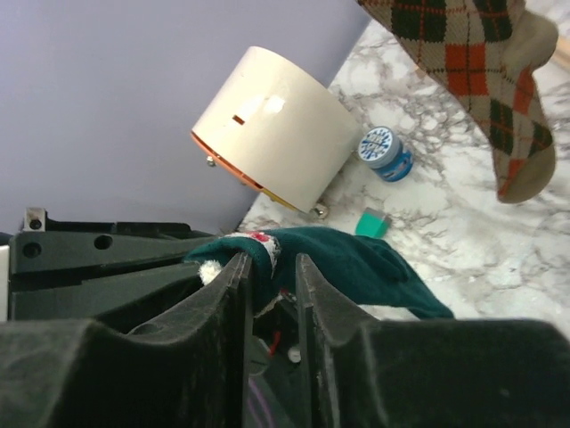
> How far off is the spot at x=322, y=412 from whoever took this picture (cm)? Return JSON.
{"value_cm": 6.9}
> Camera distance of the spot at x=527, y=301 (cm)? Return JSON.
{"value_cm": 39.4}
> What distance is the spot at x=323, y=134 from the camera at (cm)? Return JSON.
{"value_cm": 51.8}
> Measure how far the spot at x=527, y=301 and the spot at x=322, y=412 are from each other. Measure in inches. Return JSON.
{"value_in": 16.7}
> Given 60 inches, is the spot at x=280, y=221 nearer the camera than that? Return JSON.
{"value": true}
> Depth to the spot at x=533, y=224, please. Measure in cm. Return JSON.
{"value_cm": 41.7}
